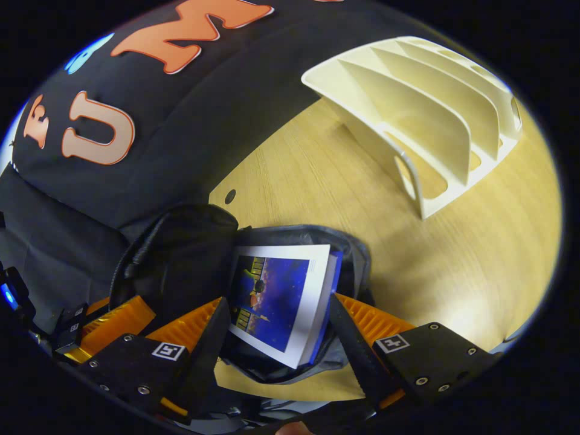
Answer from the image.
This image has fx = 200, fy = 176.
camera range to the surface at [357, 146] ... 35.4 cm.
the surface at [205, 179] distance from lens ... 68.5 cm.
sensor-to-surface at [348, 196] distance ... 32.3 cm.
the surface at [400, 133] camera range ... 28.4 cm.
